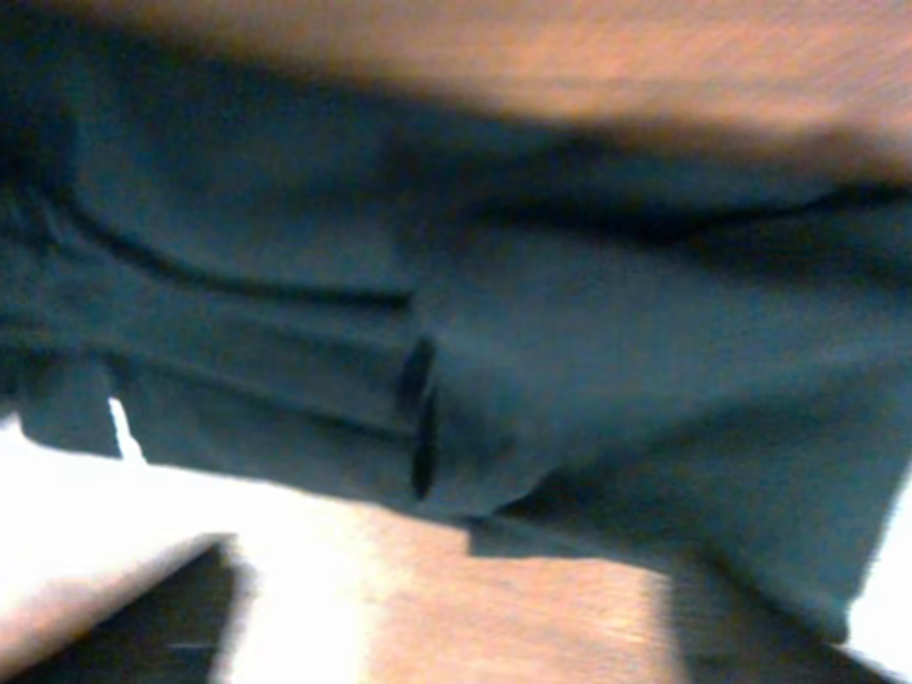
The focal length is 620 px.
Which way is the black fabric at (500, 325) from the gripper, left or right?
right

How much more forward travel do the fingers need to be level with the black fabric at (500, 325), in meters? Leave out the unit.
0.10

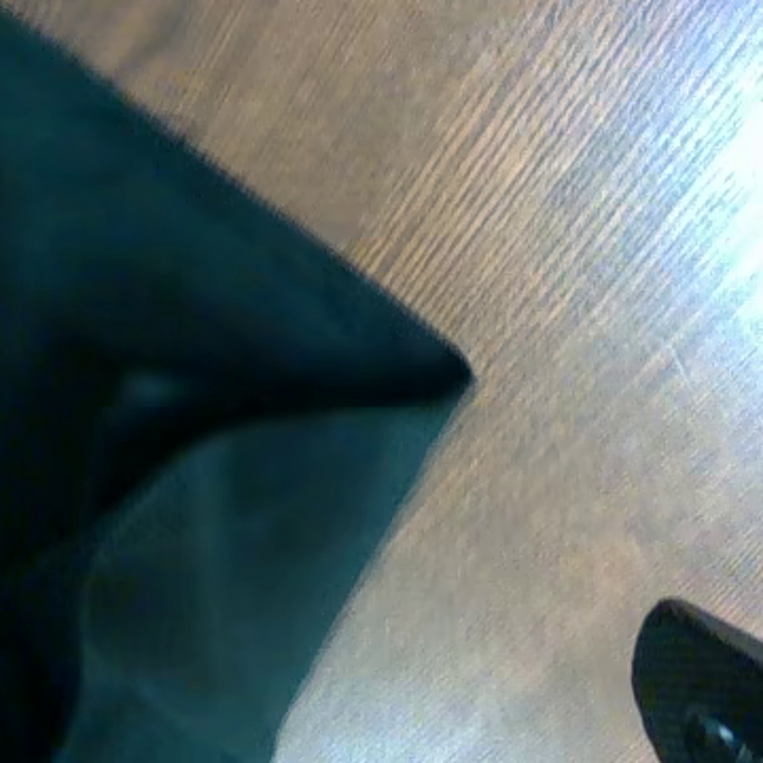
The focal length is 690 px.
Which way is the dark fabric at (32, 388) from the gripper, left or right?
left

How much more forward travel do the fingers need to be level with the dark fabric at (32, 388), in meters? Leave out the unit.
0.12

